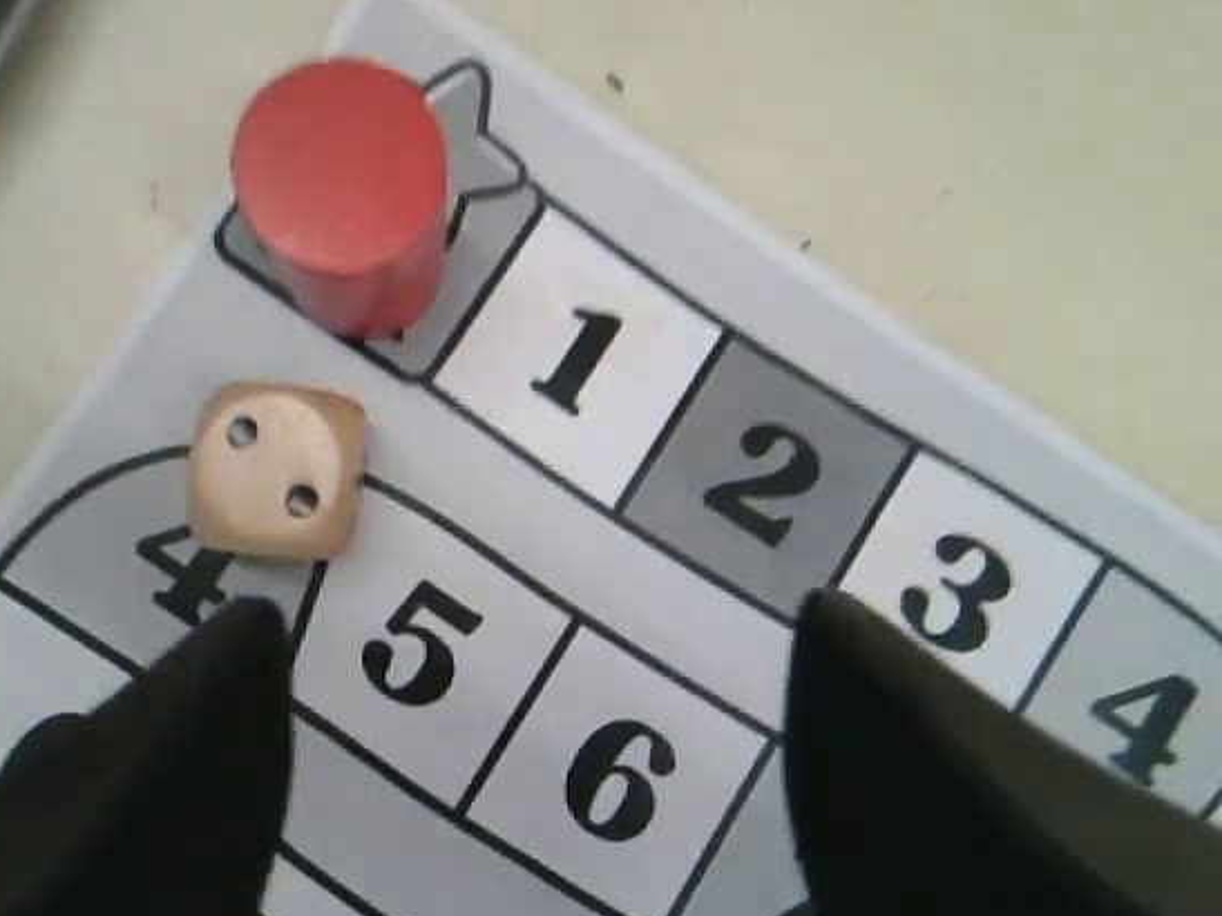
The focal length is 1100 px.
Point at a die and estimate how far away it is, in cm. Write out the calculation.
Location: (275, 456)
Edge pixels: (189, 459), (360, 483)
Apparent size = sqrt((360 - 189)^2 + (483 - 459)^2) = 173 px
Real size: about 3.0 cm
Depth = focal length * real size / apparent size = 1100 * 3.0 / 173 = 19.1 cm
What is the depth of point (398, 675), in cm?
22.0
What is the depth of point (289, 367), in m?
0.225
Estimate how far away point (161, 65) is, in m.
0.228
